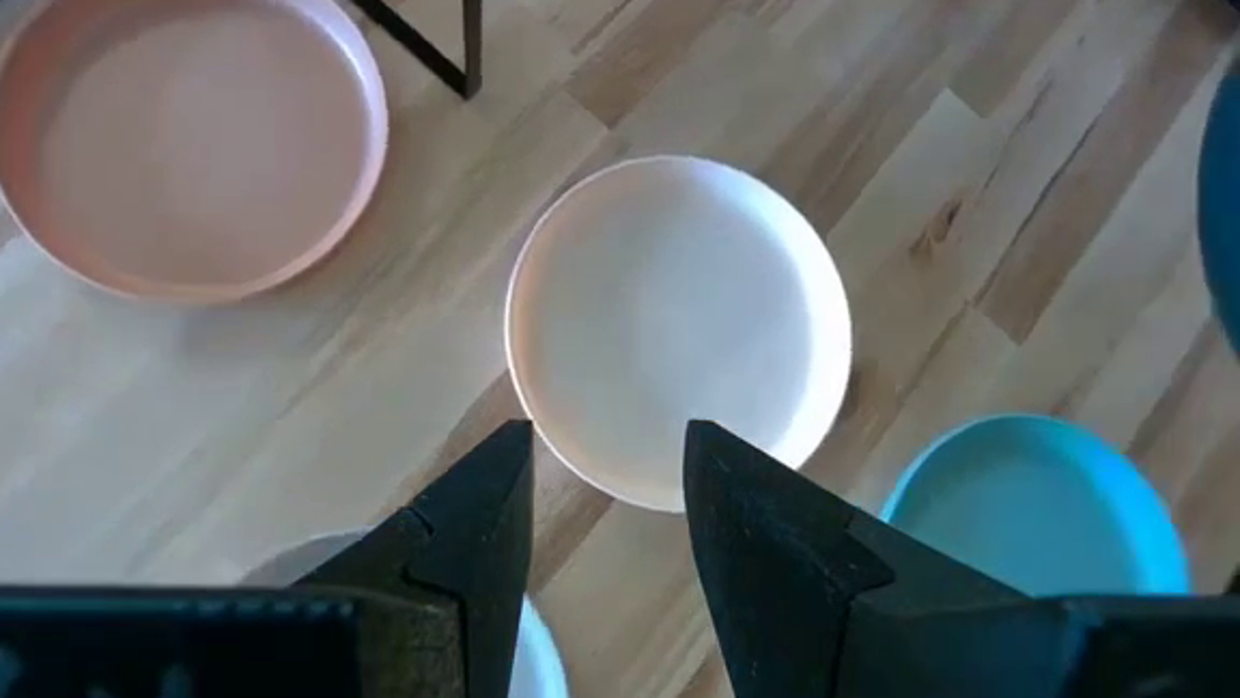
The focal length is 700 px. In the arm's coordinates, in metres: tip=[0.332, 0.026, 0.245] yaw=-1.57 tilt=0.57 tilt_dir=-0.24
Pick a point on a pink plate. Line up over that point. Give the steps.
Pink plate: pixel (190, 113)
Spot straight below the gripper: (503, 466)
Offset right in the image: about -0.167 m
Offset up in the image: about 0.180 m
Image right, in the arm's axes = (cos(yaw), sin(yaw)) = (cos(-1.57), sin(-1.57)) = (0.001, -1.000)
Image up, in the arm's axes = (-sin(yaw), cos(yaw)) = (1.000, 0.001)
Move = offset right * image right + offset up * image up = -0.167 * (0.001, -1.000) + 0.180 * (1.000, 0.001) = (0.180, 0.167) m
Target = tip + move = (0.332, 0.026) + (0.180, 0.167) = (0.512, 0.193) m
Distance to move = sqrt(0.180^2 + 0.167^2) = 0.246 m
Lined up before moving (within 0.02 m)? 0.246 >= 0.02, so no
